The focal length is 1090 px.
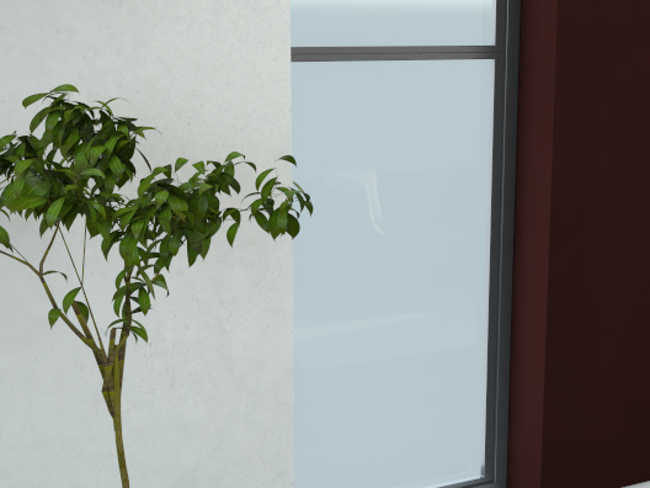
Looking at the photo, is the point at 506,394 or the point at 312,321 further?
the point at 506,394

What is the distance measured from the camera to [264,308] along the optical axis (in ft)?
10.3

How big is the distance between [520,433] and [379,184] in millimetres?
1029

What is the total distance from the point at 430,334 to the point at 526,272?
384 millimetres

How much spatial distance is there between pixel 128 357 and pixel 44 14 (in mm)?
926

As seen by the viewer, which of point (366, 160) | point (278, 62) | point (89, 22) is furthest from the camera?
point (366, 160)

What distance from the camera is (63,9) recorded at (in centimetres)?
274

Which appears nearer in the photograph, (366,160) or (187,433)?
(187,433)

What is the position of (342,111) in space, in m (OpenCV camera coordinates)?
(0.06, -0.41, 3.35)

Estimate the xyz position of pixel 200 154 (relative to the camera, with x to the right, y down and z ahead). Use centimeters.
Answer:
(-34, -24, 296)

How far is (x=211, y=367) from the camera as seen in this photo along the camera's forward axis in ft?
10.1

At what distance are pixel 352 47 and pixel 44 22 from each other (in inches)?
38.5

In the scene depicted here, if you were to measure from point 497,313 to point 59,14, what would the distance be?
1.79 meters

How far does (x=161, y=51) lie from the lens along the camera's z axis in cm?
286

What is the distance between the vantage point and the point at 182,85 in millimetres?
2905

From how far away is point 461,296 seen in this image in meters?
3.66

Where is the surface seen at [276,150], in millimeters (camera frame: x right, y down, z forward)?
(-135, -259, 3050)

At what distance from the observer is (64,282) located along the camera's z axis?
2871 mm

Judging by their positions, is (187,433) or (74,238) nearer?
(74,238)

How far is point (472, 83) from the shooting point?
11.6 ft

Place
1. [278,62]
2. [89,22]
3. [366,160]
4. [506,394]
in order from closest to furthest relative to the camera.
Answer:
[89,22], [278,62], [366,160], [506,394]

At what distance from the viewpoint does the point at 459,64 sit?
11.5 ft

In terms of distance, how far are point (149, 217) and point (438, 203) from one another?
161 centimetres
